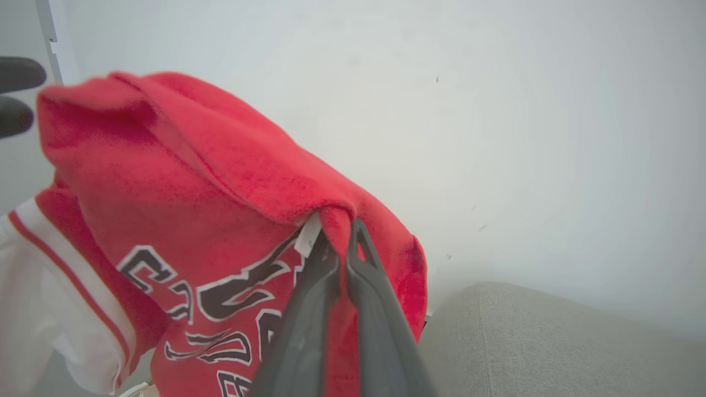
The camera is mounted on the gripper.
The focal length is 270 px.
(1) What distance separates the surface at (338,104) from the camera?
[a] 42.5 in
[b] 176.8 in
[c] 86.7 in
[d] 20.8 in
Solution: [d]
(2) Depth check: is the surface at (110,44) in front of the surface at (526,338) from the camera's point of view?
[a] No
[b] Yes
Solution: [a]
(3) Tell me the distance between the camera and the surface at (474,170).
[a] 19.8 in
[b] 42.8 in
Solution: [a]
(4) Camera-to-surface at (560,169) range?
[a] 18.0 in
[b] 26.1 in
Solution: [a]
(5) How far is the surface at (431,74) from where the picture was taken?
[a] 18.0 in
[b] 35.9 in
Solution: [a]
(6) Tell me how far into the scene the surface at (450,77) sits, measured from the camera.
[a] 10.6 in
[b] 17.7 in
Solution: [b]
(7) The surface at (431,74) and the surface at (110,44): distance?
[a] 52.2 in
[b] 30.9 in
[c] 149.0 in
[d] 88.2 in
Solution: [b]
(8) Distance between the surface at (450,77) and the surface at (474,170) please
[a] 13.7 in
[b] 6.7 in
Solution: [b]
